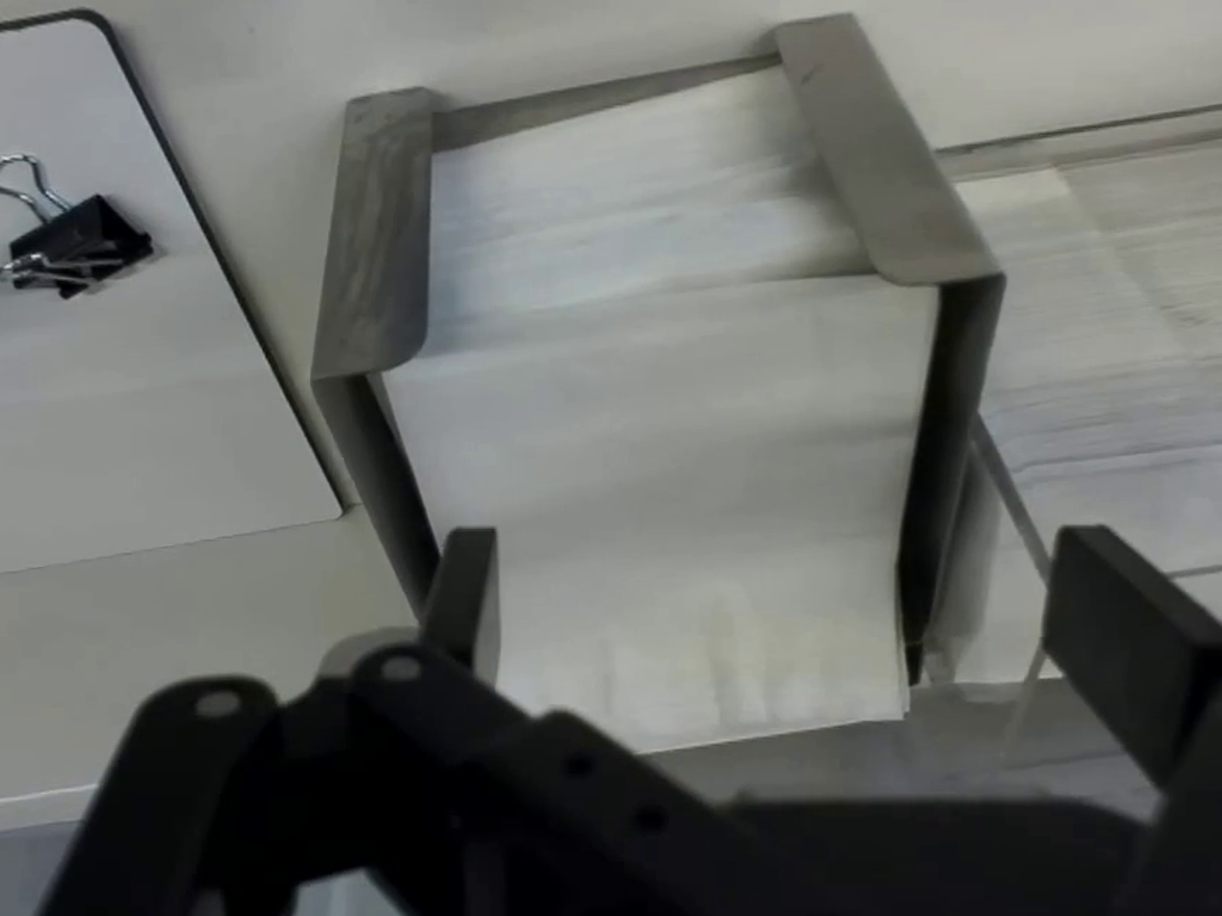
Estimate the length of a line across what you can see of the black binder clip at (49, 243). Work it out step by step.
True size ≈ 2.8 cm
Edge pixels: (23, 288), (74, 203)
Size in the image = √((74 − 23)² + (288 − 203)²) = 99 px
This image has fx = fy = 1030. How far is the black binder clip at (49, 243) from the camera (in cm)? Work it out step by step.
Depth = focal length × true size ÷ size in the image = 1030 × 2.8 ÷ 99 = 29.1 cm
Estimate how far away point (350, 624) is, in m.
0.366
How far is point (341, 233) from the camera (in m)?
0.236
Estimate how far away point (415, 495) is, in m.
0.243
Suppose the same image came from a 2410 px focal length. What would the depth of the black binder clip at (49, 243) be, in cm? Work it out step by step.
Depth = focal length × true size ÷ size in the image = 2410 × 2.8 ÷ 99 = 68.2 cm
